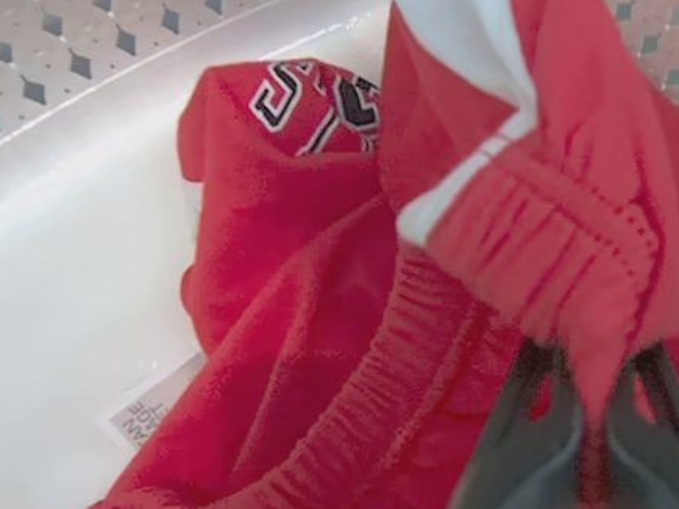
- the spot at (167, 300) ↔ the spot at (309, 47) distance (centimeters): 8
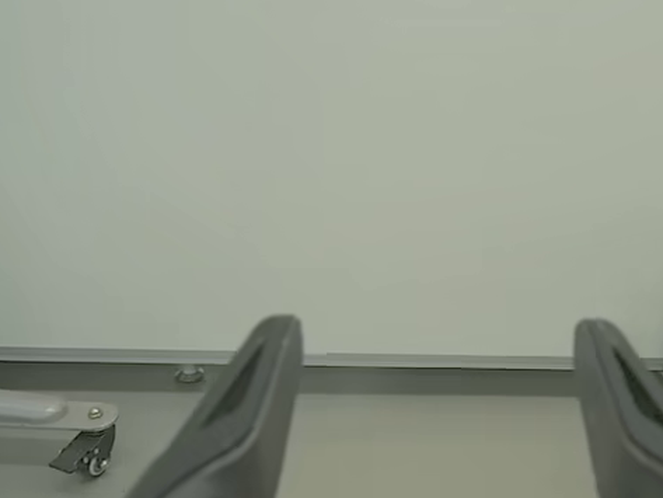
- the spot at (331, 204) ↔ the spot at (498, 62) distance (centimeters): 24
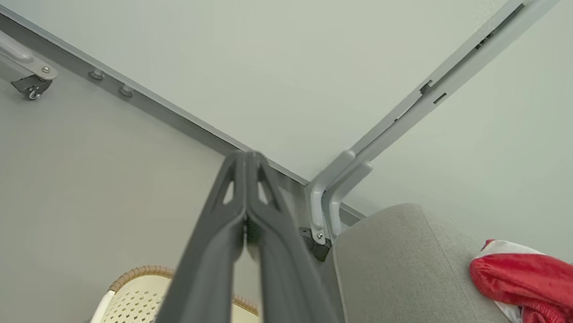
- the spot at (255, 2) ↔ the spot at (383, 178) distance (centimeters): 61
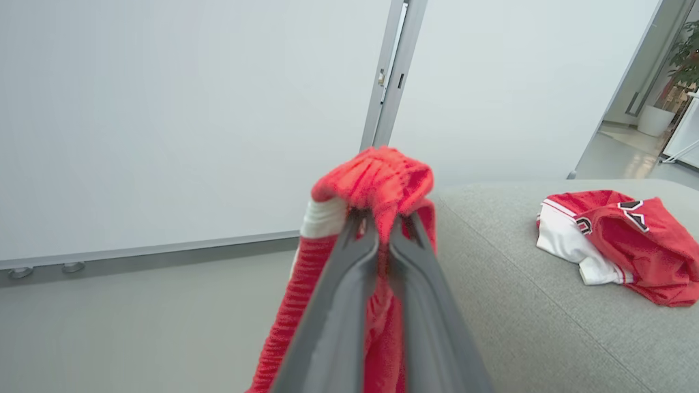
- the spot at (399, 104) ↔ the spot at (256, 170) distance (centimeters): 36
